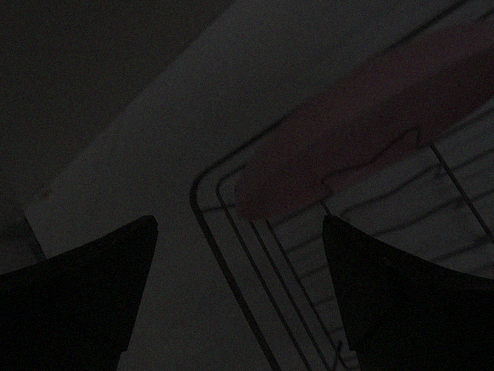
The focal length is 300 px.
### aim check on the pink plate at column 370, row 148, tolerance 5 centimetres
No

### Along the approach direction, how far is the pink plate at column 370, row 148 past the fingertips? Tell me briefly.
8.6 centimetres along the approach axis.

